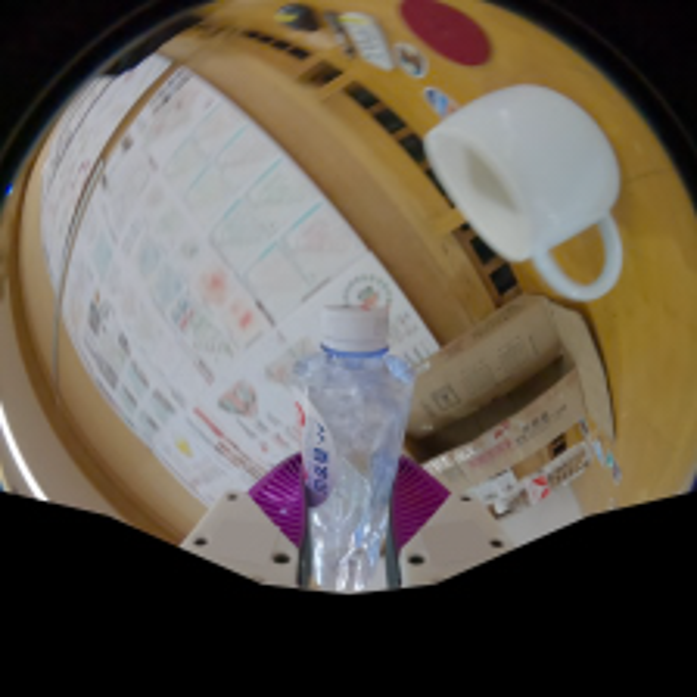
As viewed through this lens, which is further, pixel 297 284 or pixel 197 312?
pixel 197 312

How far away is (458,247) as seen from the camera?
0.446 meters

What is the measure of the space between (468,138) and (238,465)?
0.940 m

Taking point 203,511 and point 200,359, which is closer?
point 200,359

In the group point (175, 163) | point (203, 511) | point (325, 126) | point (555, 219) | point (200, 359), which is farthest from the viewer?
point (203, 511)

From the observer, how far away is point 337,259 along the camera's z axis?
46.6 cm

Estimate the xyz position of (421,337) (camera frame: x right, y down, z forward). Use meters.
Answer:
(0.137, -0.019, 0.502)

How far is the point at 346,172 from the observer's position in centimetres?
41.4

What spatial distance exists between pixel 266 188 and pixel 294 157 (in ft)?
0.263

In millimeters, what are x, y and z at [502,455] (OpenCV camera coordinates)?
(242, 170, 354)

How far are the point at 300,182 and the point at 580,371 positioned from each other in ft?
1.812

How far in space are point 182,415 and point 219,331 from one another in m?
0.379

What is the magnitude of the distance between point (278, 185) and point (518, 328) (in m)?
0.462

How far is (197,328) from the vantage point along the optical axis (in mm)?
576

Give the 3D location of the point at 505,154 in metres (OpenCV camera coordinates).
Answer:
(0.062, -0.076, 0.072)

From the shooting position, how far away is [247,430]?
0.693m

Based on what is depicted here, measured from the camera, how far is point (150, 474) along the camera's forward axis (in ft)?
3.286

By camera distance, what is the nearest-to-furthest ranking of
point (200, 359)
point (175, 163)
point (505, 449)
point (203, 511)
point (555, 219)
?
point (555, 219) → point (505, 449) → point (175, 163) → point (200, 359) → point (203, 511)

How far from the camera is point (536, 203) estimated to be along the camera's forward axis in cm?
7.6

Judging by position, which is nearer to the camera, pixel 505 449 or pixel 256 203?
pixel 505 449

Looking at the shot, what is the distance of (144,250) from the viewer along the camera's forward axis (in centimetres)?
50.4

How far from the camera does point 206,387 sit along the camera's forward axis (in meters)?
0.650

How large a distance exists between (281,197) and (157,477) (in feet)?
4.537
